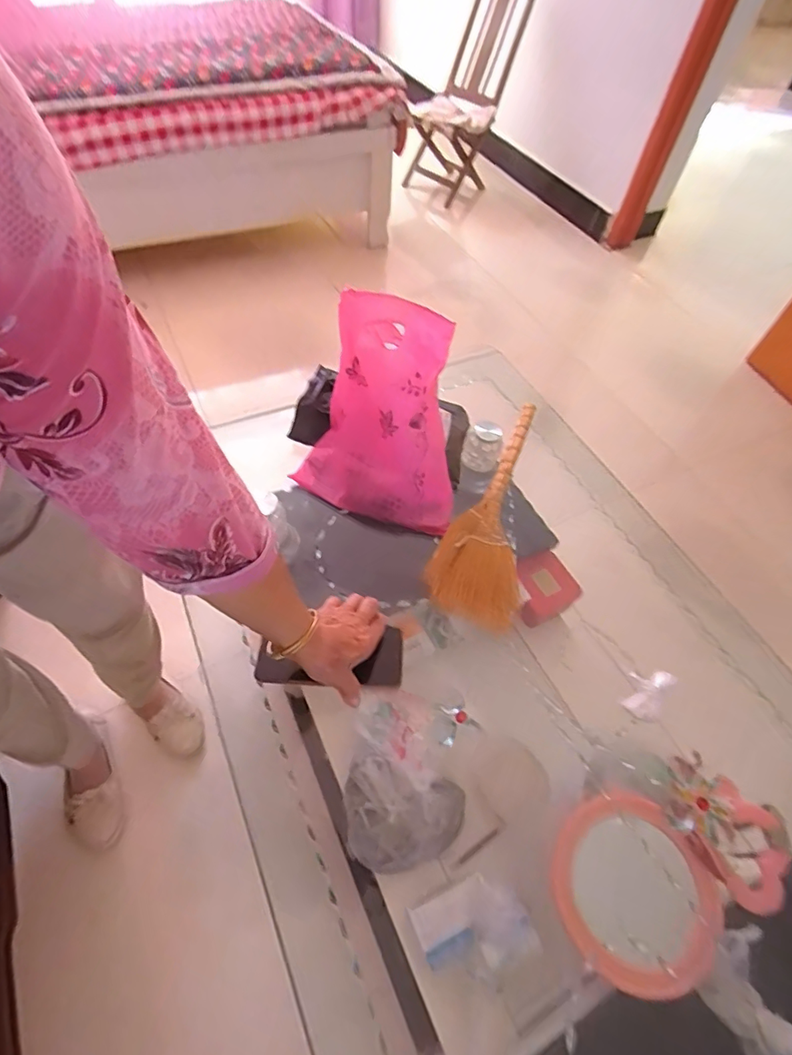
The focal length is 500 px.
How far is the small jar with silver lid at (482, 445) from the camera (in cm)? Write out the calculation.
Edge pixels: (483, 422), (482, 474)
Physical size ≈ 8.7 cm
Size in the image = √((483 − 482)² + (474 − 422)²) = 52 px
Depth = focal length × physical size ÷ size in the image = 500 × 8.7 ÷ 52 = 83.7 cm
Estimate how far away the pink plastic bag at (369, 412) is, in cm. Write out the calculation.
Edge pixels: (372, 292), (372, 519)
Physical size ≈ 31.5 cm
Size in the image = 519 − 292 = 227 px
Depth = focal length × physical size ÷ size in the image = 500 × 31.5 ÷ 227 = 69.4 cm
